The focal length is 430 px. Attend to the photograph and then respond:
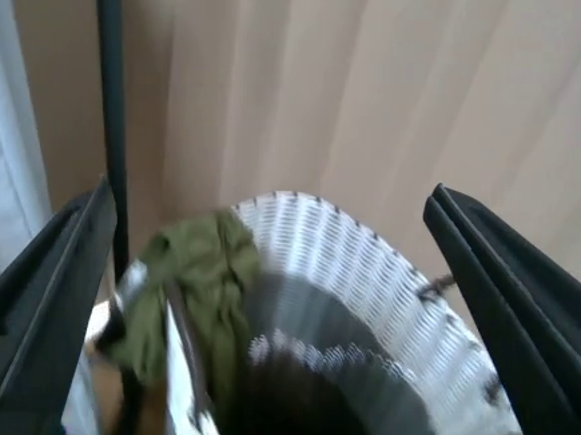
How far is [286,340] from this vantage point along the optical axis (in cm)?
79.2

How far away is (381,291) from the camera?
0.622 m

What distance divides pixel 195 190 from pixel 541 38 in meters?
0.503

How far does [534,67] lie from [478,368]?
0.381 metres

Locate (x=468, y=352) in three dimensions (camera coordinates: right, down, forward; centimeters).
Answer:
(19.7, 15.2, 50.4)

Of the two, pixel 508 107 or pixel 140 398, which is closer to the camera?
pixel 508 107

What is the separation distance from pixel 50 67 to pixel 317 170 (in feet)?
1.309

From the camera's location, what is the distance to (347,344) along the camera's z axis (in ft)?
2.341

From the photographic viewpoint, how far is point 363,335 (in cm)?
67.7

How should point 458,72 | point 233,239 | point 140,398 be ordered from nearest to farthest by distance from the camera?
1. point 233,239
2. point 458,72
3. point 140,398

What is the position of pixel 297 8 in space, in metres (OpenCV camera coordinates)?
(0.007, -0.245, 0.508)

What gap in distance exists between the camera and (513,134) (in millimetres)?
639

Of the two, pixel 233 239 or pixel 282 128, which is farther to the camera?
pixel 282 128

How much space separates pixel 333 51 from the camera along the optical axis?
54.3 cm

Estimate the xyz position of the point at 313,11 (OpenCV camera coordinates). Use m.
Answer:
(0.026, -0.242, 0.512)

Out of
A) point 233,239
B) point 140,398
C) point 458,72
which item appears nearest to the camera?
point 233,239

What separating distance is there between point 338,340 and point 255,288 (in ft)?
0.530

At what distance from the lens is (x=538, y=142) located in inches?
25.72

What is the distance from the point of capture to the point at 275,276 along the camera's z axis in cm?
72.6

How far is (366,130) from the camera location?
61.5 centimetres

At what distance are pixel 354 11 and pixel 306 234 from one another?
321 millimetres

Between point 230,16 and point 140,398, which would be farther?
point 140,398

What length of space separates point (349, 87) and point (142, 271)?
35.1cm
